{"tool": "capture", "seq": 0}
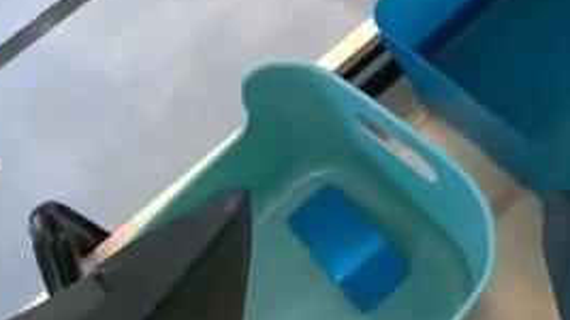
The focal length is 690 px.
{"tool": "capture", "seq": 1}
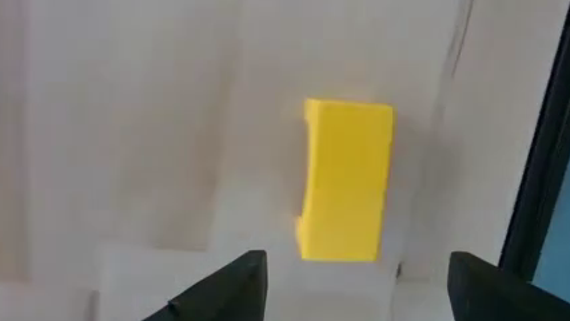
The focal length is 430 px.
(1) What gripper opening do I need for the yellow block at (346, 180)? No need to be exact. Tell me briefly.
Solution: To fit around the yellow block at (346, 180), the fingers should spread 32 mm.
